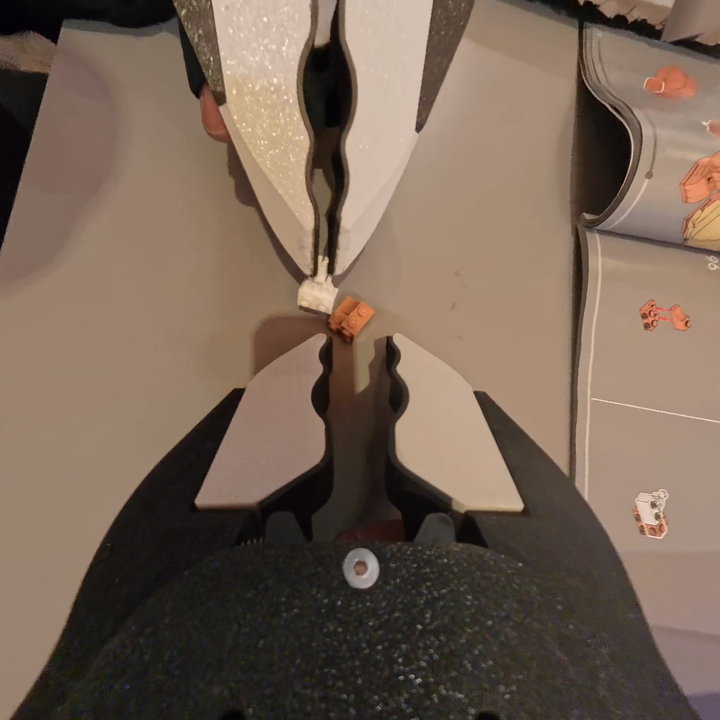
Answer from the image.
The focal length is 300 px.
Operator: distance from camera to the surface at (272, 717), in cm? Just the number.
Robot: 3.6
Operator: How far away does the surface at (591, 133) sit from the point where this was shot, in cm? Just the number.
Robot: 18.4
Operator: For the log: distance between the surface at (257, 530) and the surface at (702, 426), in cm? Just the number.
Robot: 21.0
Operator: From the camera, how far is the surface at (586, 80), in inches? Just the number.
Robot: 7.3
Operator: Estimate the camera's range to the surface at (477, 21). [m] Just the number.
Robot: 0.196
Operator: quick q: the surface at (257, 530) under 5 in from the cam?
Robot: Yes.
